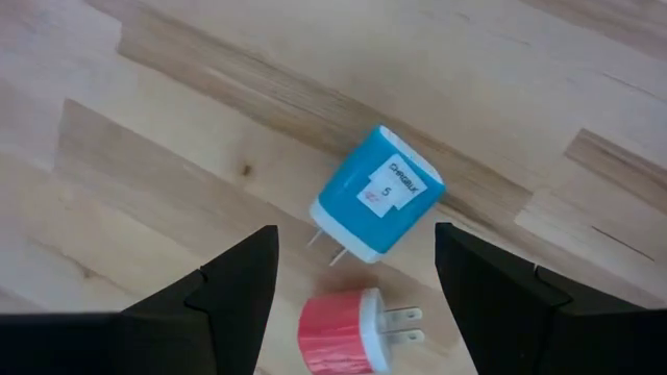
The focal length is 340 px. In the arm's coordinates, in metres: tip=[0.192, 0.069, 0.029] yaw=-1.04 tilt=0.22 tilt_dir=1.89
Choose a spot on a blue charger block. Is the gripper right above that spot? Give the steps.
Blue charger block: pixel (386, 186)
Where the gripper would land: (368, 227)
Error right in the picture ≈ 0.006 m
Error up in the picture ≈ 0.015 m
Picture right, in the arm's axes = (cos(yaw), sin(yaw)) = (cos(-1.04), sin(-1.04)) = (0.506, -0.862)
Picture up, in the arm's axes = (-sin(yaw), cos(yaw)) = (0.862, 0.506)
Move = error right × picture right + error up × picture up = 0.006 × (0.506, -0.862) + 0.015 × (0.862, 0.506) = (0.016, 0.002) m
New position = tip + move = (0.192, 0.069) + (0.016, 0.002) = (0.208, 0.071) m
Length of the move = √(0.016² + 0.002²) = 0.016 m
Lined up (within 0.02 m)? 0.016 < 0.02, so yes
